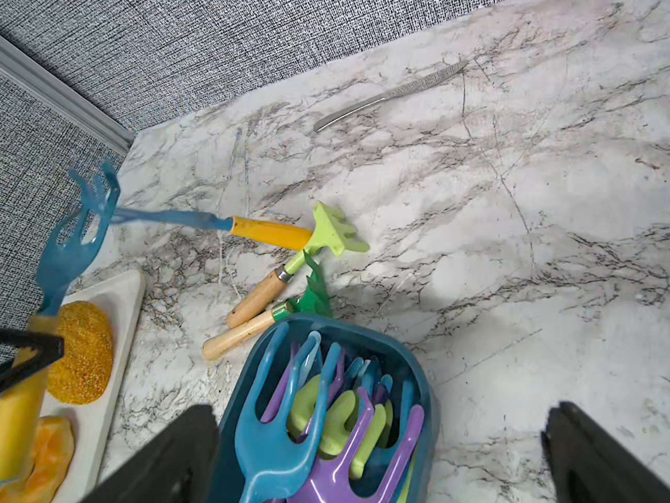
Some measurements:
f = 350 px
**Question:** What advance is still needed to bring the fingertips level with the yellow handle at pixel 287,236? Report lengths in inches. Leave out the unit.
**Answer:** 11.2

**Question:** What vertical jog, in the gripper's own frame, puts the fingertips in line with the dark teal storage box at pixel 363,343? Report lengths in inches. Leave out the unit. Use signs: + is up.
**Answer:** -4.3

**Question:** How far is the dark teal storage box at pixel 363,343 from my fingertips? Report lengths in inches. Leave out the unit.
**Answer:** 7.1

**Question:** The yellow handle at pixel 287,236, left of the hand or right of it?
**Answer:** left

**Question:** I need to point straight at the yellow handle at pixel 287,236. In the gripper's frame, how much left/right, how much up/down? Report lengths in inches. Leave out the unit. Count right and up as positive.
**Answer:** (-4.2, -3.7)

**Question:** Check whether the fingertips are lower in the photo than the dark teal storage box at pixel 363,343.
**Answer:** yes

